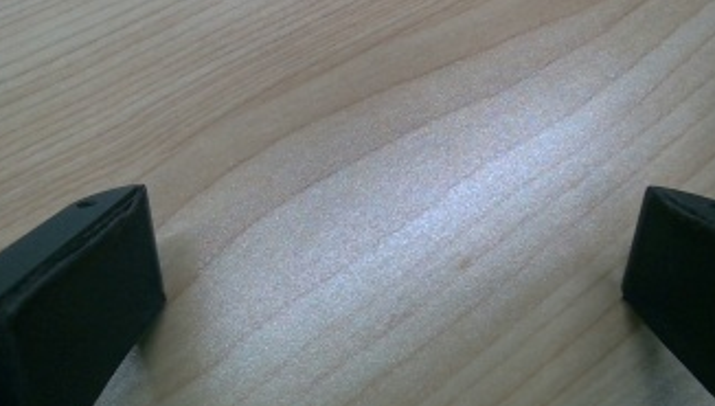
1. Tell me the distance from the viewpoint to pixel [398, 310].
9.6 cm
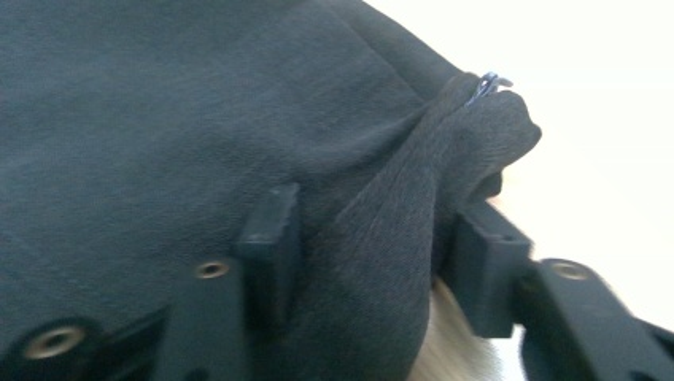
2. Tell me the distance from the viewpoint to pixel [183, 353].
5.2 cm
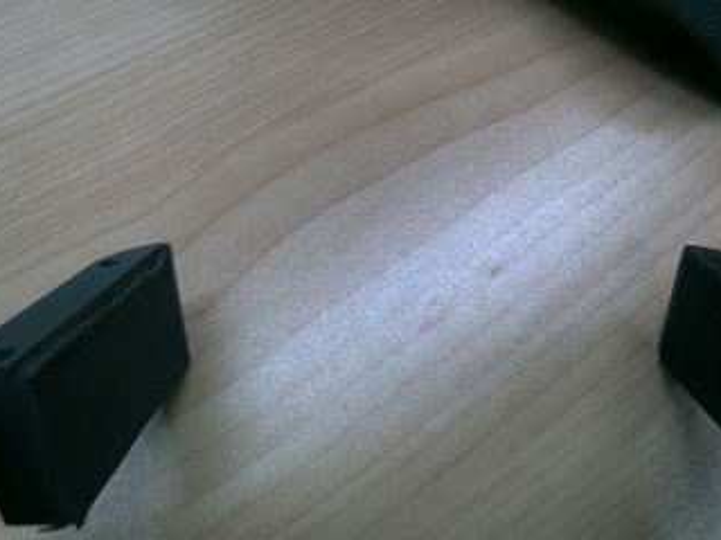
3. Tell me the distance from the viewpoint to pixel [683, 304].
7.8 cm
